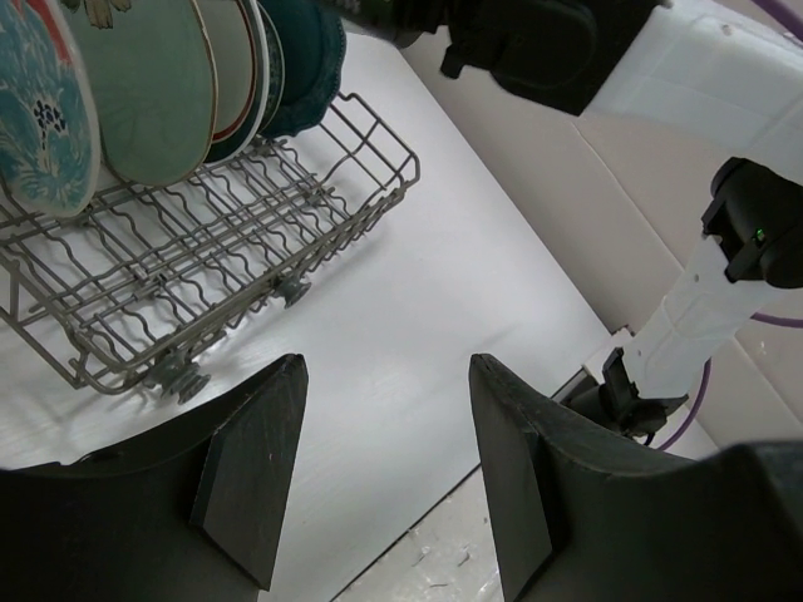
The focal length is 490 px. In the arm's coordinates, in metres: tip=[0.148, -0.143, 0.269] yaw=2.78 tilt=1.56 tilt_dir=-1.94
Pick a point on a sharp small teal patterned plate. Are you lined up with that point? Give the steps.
Sharp small teal patterned plate: pixel (48, 116)
Where the gripper would land, going straight down: (179, 541)
Offset right in the picture: about -0.154 m
Offset up in the picture: about 0.184 m
Picture right, in the arm's axes = (cos(yaw), sin(yaw)) = (cos(2.78), sin(2.78)) = (-0.935, 0.354)
Picture up, in the arm's axes = (-sin(yaw), cos(yaw)) = (-0.354, -0.935)
Move = offset right * picture right + offset up * picture up = -0.154 * (-0.935, 0.354) + 0.184 * (-0.354, -0.935) = (0.079, -0.227) m
Goal = tip + move = (0.148, -0.143) + (0.079, -0.227) = (0.227, -0.370) m
Length of the move = sqrt(0.079^2 + (-0.227)^2) = 0.240 m
Lined up (within 0.02 m)? 0.240 >= 0.02, so no
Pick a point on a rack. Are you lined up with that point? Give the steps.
Rack: pixel (123, 289)
Where the gripper would land, going straight down: (179, 541)
Offset right in the picture: about -0.091 m
Offset up in the picture: about 0.176 m
Picture right, in the arm's axes = (cos(yaw), sin(yaw)) = (cos(2.78), sin(2.78)) = (-0.935, 0.354)
Picture up, in the arm's axes = (-sin(yaw), cos(yaw)) = (-0.354, -0.935)
Move = offset right * picture right + offset up * picture up = -0.091 * (-0.935, 0.354) + 0.176 * (-0.354, -0.935) = (0.023, -0.197) m
Goal = tip + move = (0.148, -0.143) + (0.023, -0.197) = (0.171, -0.340) m
Length of the move = sqrt(0.023^2 + (-0.197)^2) = 0.198 m
Lined up (within 0.02 m)? 0.198 >= 0.02, so no
